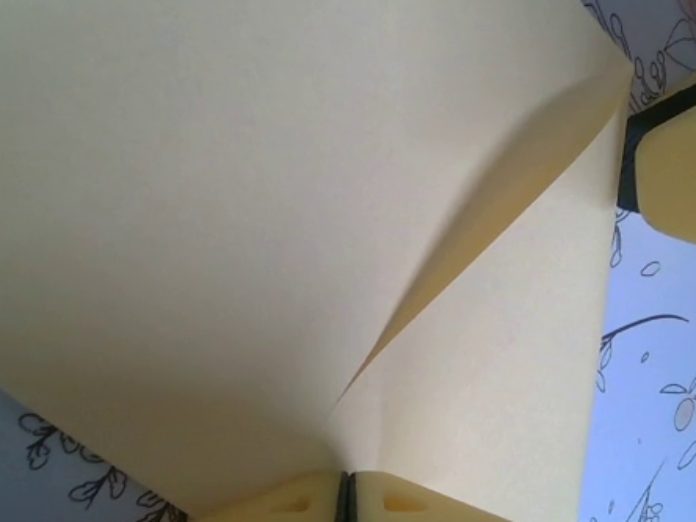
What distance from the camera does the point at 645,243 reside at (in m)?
0.13

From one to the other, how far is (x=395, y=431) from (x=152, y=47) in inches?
2.58

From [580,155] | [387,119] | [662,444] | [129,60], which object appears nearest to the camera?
[129,60]

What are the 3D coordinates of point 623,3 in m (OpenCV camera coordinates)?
(0.053, -0.049, 0.118)

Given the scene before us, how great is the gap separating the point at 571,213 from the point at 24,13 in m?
0.09

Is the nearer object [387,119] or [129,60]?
[129,60]

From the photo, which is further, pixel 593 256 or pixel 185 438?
pixel 593 256

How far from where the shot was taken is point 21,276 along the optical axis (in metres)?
0.07

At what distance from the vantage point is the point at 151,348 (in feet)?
0.24

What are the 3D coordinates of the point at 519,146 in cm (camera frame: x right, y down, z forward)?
(2.9, -1.9, 10.5)

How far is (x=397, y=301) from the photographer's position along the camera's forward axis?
9.4 centimetres

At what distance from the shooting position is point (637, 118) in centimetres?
11.8

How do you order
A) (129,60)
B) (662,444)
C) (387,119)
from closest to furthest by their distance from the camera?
(129,60), (387,119), (662,444)

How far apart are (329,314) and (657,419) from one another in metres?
0.10

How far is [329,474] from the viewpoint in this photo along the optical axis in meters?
0.09

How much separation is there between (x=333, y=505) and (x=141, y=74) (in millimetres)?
57

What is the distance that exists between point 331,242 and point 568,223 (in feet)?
0.16

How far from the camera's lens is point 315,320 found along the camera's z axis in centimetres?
8.7

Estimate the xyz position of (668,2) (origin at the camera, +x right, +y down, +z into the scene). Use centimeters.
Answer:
(6.5, -5.3, 12.6)

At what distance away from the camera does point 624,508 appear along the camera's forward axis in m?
0.14

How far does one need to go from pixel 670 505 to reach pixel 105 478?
13.8 cm

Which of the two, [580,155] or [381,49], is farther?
[580,155]

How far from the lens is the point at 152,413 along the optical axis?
75 millimetres
